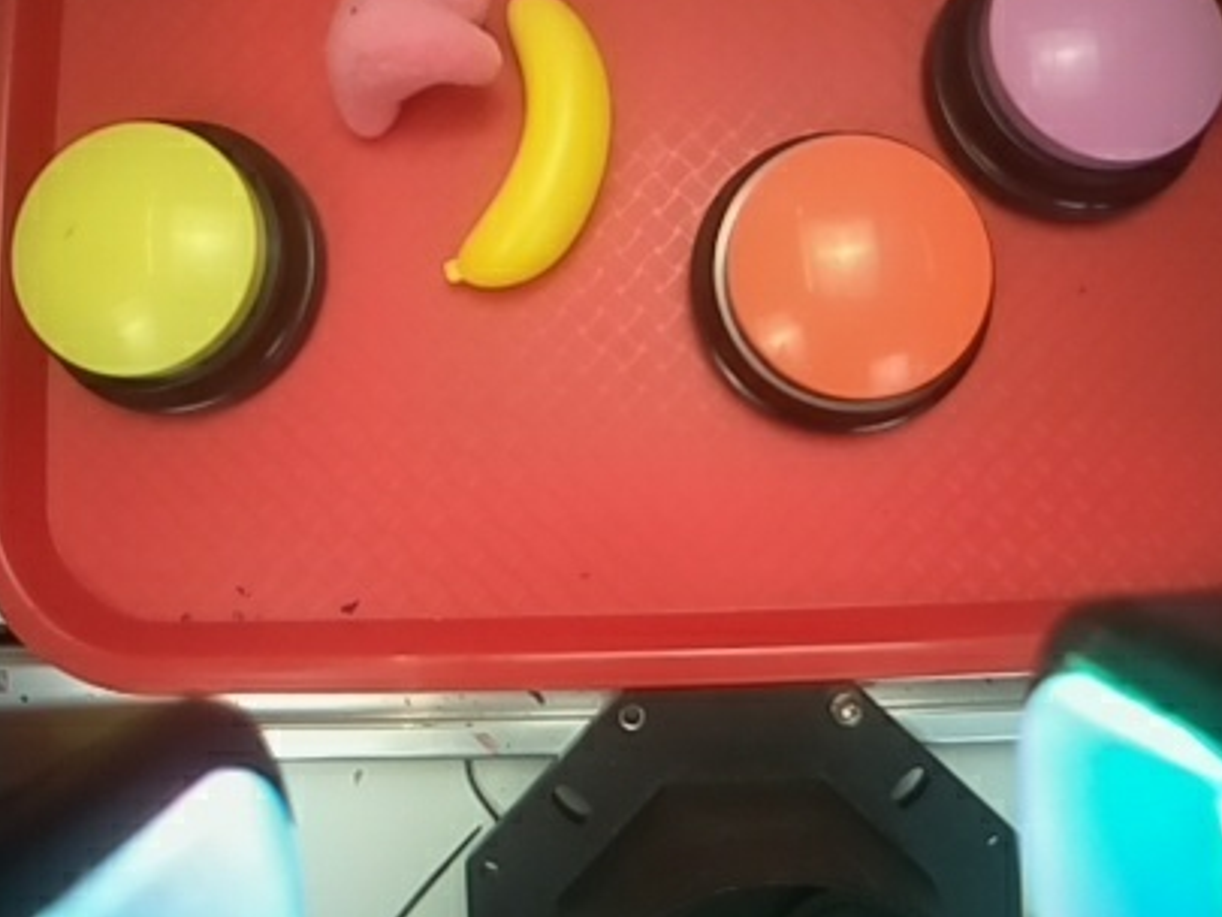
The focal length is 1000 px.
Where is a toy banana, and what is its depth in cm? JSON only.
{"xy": [538, 137], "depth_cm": 28.0}
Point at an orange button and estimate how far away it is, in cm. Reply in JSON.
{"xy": [843, 269], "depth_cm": 26.2}
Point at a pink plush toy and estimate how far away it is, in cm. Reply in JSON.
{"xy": [408, 10], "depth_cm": 26.7}
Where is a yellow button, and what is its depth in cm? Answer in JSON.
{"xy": [161, 257], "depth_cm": 26.2}
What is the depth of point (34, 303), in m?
0.258
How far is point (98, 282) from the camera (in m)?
0.259
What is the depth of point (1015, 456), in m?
0.293
